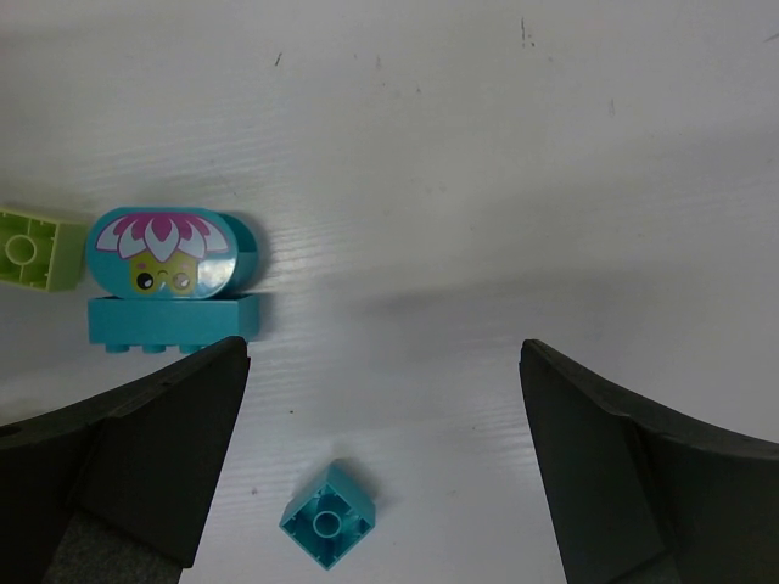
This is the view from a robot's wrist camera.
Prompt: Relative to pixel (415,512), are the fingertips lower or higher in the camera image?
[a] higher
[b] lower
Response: a

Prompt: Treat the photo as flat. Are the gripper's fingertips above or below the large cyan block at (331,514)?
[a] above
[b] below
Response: a

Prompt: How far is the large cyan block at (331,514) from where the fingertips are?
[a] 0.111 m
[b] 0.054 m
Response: a

